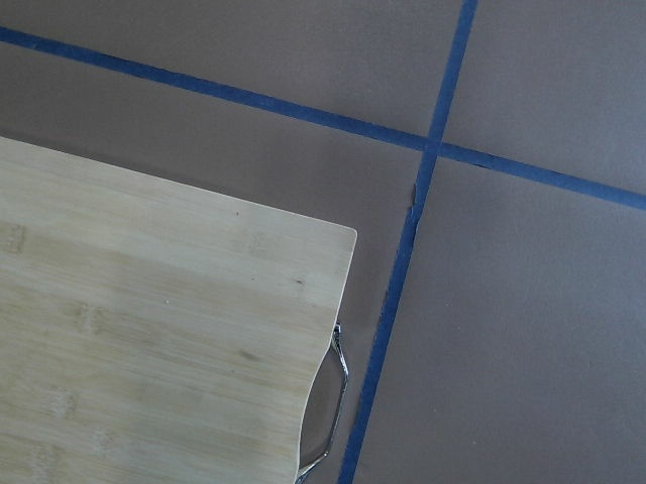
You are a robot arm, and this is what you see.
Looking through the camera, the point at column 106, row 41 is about 329 mm away.
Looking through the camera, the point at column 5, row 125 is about 325 mm away.
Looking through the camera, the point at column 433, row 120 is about 330 mm away.
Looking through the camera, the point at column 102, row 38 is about 329 mm away.
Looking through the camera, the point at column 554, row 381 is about 325 mm away.
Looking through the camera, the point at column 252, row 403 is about 310 mm away.
